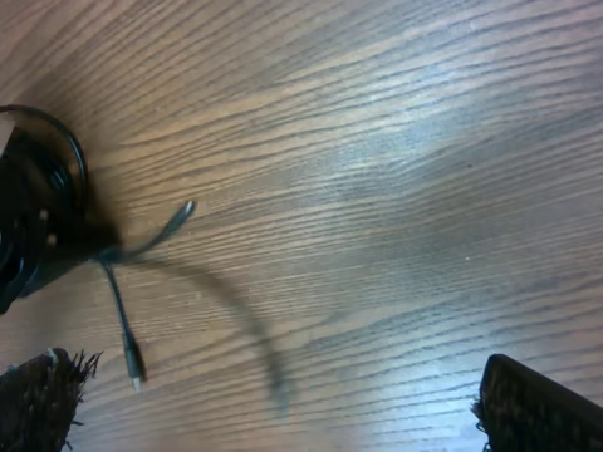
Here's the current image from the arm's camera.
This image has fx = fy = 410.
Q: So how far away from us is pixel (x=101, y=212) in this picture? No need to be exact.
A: Depth: 332 mm.
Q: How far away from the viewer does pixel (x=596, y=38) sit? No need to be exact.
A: Estimated at 215 mm.
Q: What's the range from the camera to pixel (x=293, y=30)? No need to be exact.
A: Around 260 mm.
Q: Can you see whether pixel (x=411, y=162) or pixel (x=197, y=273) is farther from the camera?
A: I'd go with pixel (x=197, y=273).
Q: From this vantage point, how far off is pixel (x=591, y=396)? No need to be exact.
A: Roughly 246 mm from the viewpoint.
